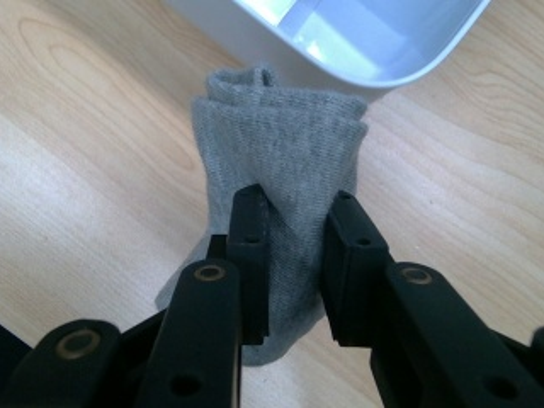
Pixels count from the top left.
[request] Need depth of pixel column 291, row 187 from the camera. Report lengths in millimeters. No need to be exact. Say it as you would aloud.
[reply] eighty-four millimetres
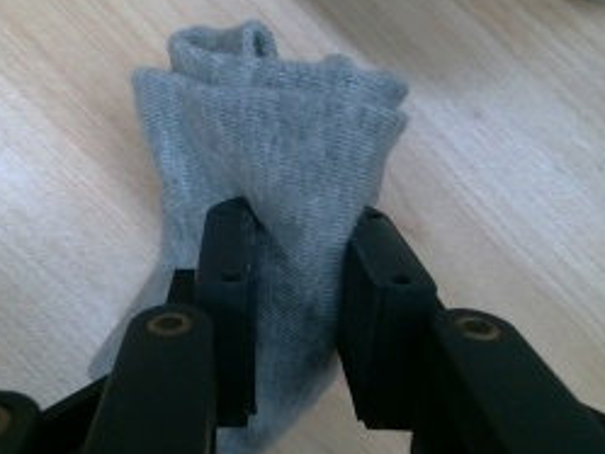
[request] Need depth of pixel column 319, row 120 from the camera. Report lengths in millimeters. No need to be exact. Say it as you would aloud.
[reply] eighty-one millimetres
